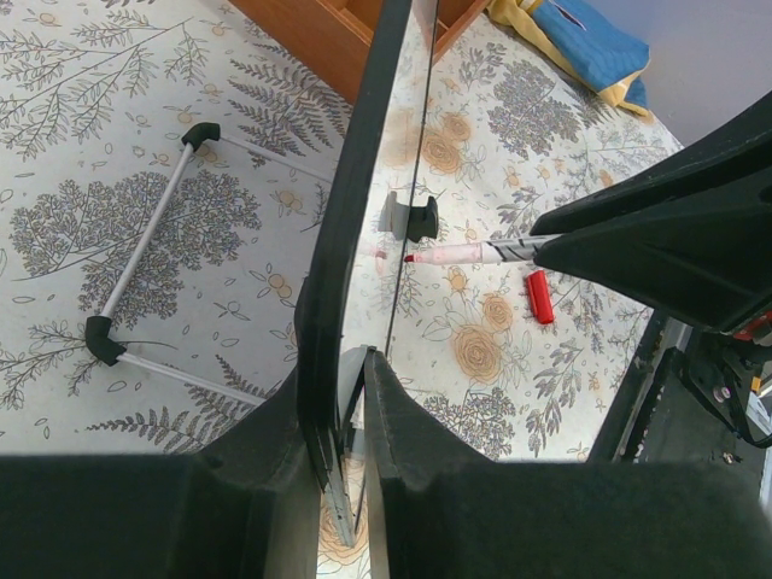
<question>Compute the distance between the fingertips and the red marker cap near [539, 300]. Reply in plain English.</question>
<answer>The distance from the fingertips to the red marker cap near [539, 300] is 280 mm.</answer>
